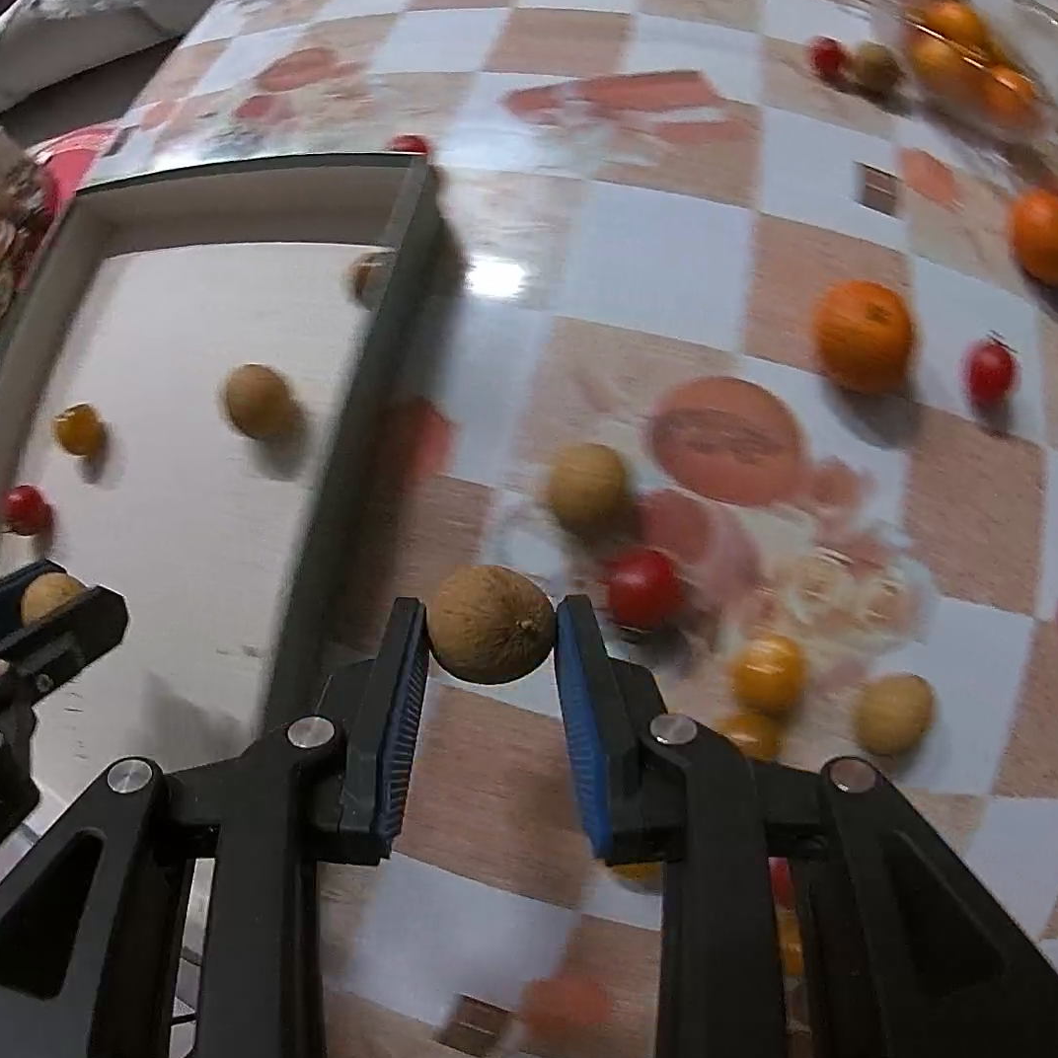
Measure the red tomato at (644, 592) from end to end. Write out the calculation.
Actual span ≈ 2.2 cm
Endpoints: (644, 548), (644, 629)
Apparent span = 629 − 548 = 81 px
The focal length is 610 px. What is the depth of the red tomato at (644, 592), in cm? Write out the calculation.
Depth = focal length × actual span ÷ apparent span = 610 × 2.2 ÷ 81 = 16.6 cm
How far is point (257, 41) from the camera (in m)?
0.300
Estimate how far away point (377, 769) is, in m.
0.069
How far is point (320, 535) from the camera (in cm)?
17.5
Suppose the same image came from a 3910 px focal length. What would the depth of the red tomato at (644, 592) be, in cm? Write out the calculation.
Depth = focal length × actual span ÷ apparent span = 3910 × 2.2 ÷ 81 = 106.2 cm
